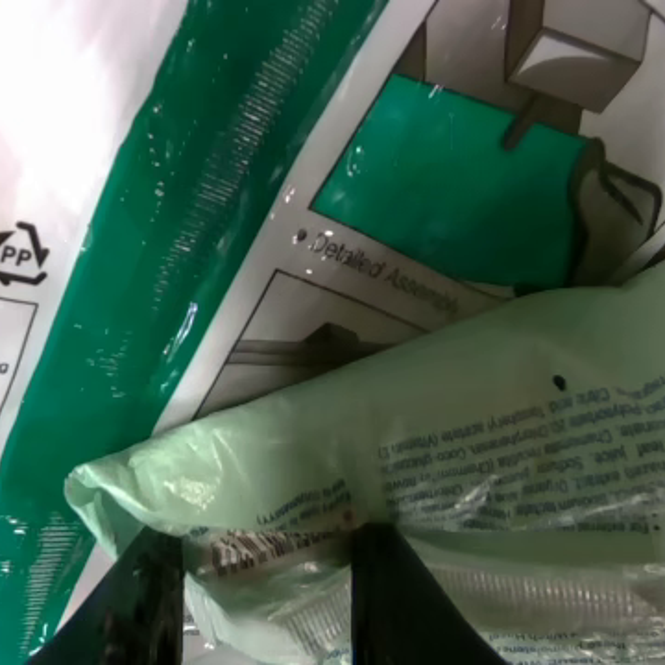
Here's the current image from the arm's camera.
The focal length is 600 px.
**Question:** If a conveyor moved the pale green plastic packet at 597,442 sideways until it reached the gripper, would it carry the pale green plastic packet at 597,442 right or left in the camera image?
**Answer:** left

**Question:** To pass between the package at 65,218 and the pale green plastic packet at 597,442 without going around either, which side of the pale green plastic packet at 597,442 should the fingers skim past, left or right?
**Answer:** left

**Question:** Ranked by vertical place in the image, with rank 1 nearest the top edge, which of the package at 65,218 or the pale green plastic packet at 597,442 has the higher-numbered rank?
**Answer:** the pale green plastic packet

